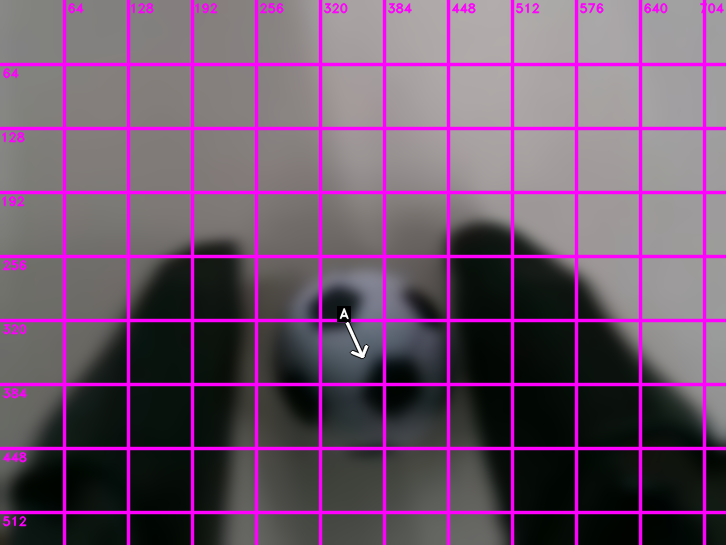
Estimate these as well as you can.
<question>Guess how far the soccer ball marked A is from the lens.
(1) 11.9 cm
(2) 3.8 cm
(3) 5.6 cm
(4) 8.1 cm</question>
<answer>(4) 8.1 cm</answer>
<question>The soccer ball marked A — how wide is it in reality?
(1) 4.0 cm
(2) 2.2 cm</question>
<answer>(2) 2.2 cm</answer>
